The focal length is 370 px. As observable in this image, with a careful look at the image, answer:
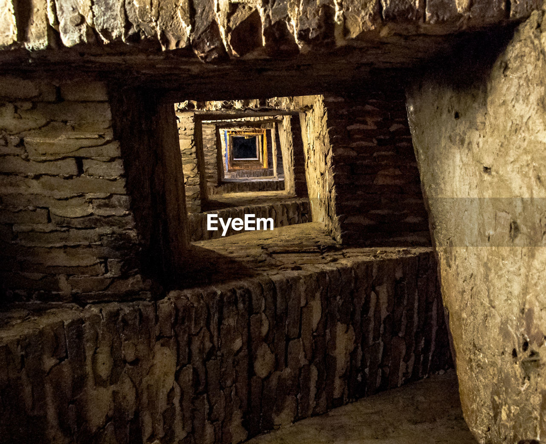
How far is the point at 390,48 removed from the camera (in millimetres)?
1226

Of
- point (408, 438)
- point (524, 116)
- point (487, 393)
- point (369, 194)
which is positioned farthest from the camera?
point (369, 194)

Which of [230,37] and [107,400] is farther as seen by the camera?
[107,400]

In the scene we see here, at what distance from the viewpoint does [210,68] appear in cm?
136

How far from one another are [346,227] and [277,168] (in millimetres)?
7363

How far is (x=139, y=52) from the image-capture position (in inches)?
45.8

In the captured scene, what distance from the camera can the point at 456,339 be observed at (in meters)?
1.57

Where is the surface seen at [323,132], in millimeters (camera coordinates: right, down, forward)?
(401, -721, 2926)

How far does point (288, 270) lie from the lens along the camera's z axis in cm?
209

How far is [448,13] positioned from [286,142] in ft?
18.4

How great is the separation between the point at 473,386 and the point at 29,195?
199cm

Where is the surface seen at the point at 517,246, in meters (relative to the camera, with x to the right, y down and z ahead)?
(0.73, 0.07, 1.09)

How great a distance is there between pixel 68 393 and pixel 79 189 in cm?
87

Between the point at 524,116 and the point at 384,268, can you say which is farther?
the point at 384,268

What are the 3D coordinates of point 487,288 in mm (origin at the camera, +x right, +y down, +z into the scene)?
(745, 233, 1270)

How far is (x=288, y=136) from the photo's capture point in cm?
620

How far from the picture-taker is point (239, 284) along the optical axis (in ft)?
6.21

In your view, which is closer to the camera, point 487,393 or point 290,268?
point 487,393

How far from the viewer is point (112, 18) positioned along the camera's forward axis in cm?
107

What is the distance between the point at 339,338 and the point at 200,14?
1787 millimetres

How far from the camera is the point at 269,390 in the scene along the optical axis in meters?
2.01

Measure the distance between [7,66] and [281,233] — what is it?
2.36 m

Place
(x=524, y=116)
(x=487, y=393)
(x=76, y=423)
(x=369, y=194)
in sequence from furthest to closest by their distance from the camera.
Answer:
(x=369, y=194) > (x=76, y=423) > (x=487, y=393) > (x=524, y=116)
